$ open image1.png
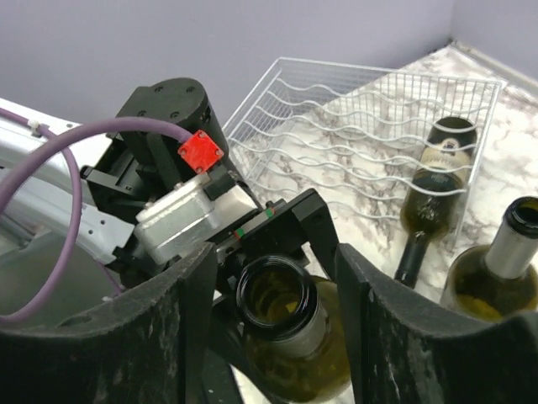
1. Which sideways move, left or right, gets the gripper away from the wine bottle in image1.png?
Left.
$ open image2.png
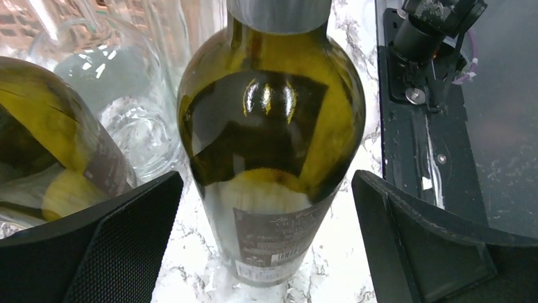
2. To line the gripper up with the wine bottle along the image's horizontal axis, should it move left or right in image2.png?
Left.
